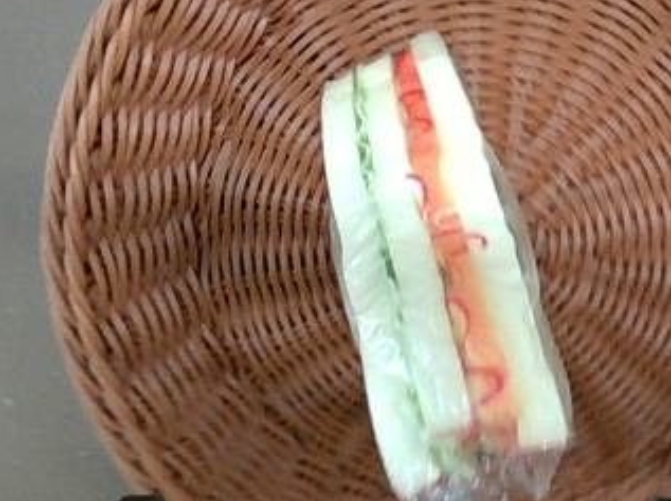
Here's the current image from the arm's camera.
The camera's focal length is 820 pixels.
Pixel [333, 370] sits 32 cm from the camera.
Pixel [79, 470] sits 36 cm from the camera.
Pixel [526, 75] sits 29 cm from the camera.
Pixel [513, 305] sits 22 cm from the camera.
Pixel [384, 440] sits 21 cm from the camera.
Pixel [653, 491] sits 30 cm from the camera.
